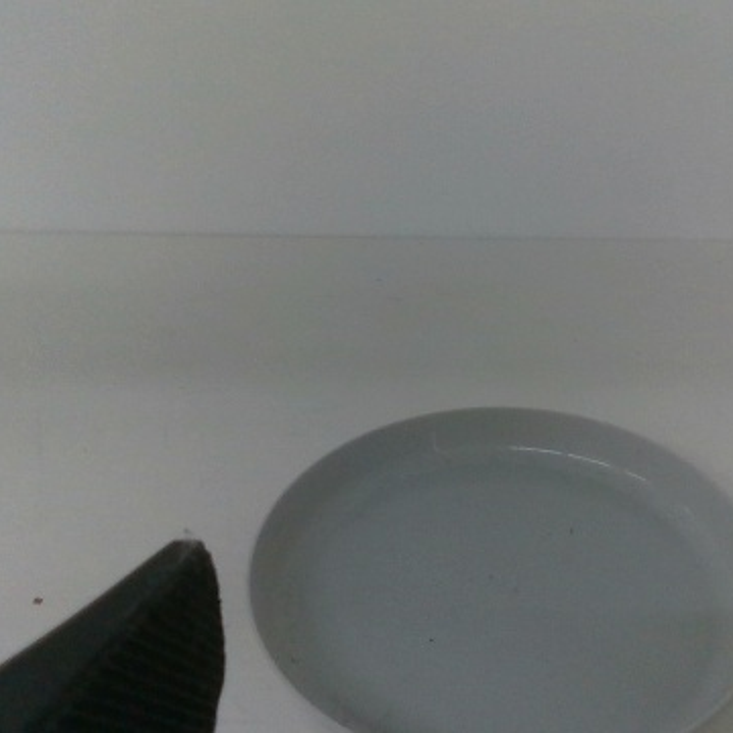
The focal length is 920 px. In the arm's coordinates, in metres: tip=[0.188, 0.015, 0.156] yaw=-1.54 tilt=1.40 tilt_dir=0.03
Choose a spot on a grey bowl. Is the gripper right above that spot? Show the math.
Grey bowl: pixel (510, 567)
Where the gripper would land: below the image
Error right in the image ≈ 0.020 m
Error up in the image ≈ 0.181 m
Image right, in the arm's axes = (cos(yaw), sin(yaw)) = (cos(-1.54), sin(-1.54)) = (0.031, -1.000)
Image up, in the arm's axes = (-sin(yaw), cos(yaw)) = (1.000, 0.031)
Move = error right · image right + error up · image up = 0.020 · (0.031, -1.000) + 0.181 · (1.000, 0.031) = (0.182, -0.014) m
Target = tip + move = (0.188, 0.015) + (0.182, -0.014) = (0.370, 0.001) m
Distance to move = √(0.182² + (-0.014)²) = 0.183 m
Lined up (within 0.02 m)? 0.183 ≥ 0.02, so no
